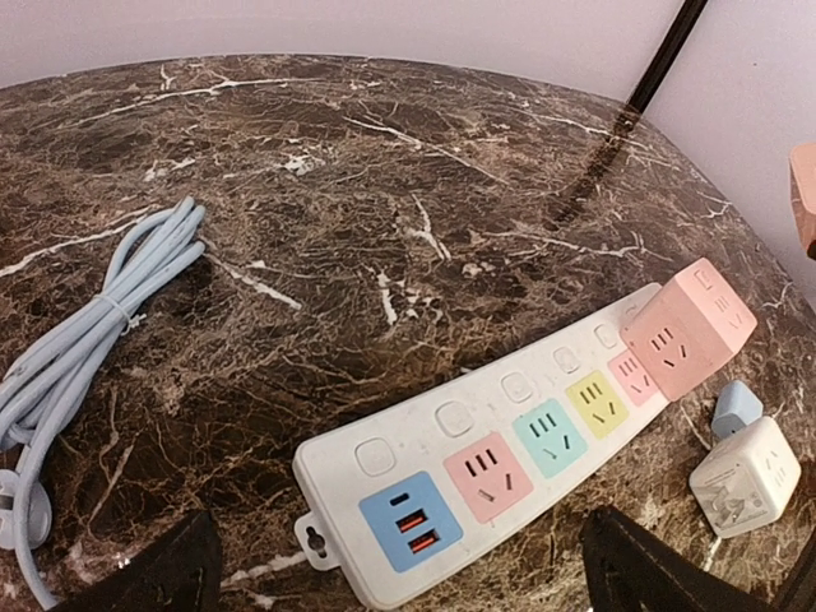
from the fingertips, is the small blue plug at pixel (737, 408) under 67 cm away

yes

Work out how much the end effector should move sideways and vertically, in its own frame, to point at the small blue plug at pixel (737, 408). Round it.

25 cm to the right; 8 cm down

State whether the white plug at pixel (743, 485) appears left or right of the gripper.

right

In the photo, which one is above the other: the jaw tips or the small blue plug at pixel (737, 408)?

the small blue plug at pixel (737, 408)

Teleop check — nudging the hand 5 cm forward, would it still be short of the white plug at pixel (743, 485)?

yes

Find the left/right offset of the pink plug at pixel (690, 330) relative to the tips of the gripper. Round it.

16 cm to the right

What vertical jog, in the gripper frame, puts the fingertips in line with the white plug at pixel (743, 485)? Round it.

9 cm down

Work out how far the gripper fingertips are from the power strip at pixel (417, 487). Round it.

8 cm

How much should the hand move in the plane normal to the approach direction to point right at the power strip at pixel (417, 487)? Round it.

1 cm to the right; 5 cm down

